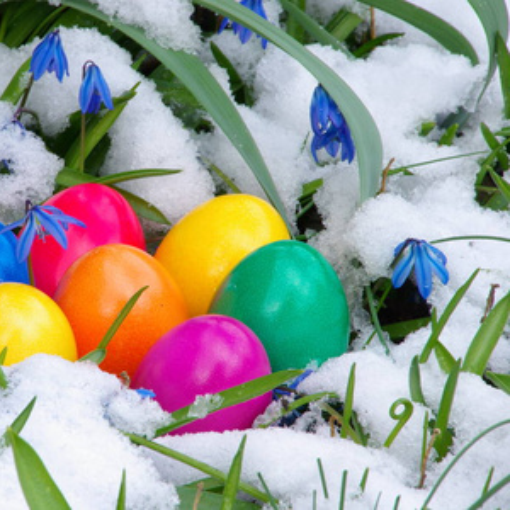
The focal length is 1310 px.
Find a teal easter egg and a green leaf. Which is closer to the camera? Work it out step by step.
Teal easter egg: pixel (288, 303), depth ≈ 46.0 cm
Green leaf: pixel (230, 398), depth ≈ 41.2 cm
Comparison: 41.2 < 46.0
Closer to the camera: green leaf
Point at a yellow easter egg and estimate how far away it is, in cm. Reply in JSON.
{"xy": [11, 325], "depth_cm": 43.9}
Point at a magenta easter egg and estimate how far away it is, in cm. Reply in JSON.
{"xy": [206, 369], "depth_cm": 43.0}
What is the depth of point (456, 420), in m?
0.42
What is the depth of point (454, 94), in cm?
57.7
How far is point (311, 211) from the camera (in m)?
0.56
